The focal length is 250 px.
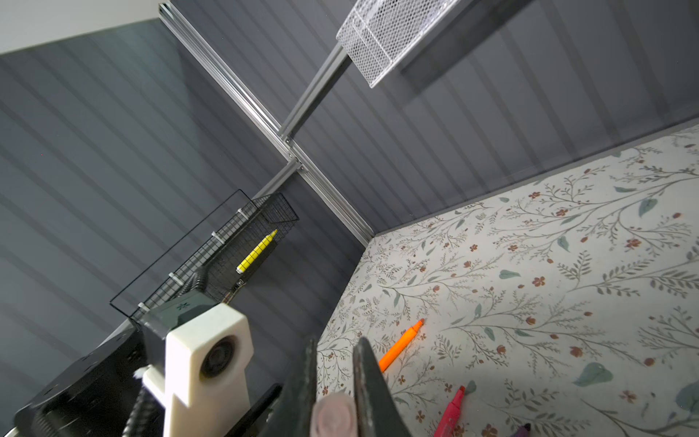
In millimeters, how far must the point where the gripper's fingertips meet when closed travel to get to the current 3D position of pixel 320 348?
607

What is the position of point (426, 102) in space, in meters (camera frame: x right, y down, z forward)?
(0.203, -0.235, 0.552)

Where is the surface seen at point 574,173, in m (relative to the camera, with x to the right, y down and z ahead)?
(0.426, -0.067, 0.437)

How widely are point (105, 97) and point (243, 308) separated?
59.5 centimetres

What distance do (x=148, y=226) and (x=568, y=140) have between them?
2.970 feet

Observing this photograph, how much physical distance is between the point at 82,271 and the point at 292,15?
0.689 meters

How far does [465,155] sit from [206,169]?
0.679 metres

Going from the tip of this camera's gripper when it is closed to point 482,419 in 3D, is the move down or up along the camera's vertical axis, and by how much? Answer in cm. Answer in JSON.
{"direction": "down", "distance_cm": 17.8}

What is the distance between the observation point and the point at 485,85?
479 millimetres

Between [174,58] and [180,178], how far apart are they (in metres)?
0.365

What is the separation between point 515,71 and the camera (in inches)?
17.44

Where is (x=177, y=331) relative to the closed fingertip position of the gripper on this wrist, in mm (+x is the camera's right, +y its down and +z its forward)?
(-72, 0, 18)

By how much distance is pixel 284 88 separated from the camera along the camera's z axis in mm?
723

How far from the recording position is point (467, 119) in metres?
0.533

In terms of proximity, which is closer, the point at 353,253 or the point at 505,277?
the point at 505,277

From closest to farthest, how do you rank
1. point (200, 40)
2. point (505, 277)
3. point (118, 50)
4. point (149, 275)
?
1. point (505, 277)
2. point (149, 275)
3. point (118, 50)
4. point (200, 40)

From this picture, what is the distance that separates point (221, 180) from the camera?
698mm

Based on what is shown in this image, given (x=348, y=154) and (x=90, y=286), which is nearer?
(x=90, y=286)

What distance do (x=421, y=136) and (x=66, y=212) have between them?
79.6cm

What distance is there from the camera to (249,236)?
0.682 m

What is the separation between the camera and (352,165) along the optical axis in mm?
779

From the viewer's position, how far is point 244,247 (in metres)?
0.667

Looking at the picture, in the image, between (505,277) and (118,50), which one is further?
(118,50)

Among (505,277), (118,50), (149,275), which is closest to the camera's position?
(505,277)

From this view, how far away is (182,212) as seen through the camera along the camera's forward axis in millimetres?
620

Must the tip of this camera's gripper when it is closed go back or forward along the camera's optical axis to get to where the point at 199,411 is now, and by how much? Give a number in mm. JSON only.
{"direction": "forward", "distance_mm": 30}

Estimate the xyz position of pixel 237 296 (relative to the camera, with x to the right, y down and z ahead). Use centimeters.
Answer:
(-25.7, 20.3, 63.7)
